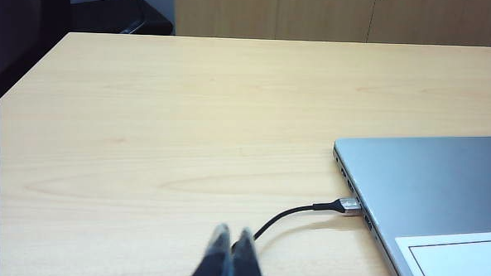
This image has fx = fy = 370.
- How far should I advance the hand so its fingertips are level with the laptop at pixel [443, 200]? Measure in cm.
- 17.7 cm
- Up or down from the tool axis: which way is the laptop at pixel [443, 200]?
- down
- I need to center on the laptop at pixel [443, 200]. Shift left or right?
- right
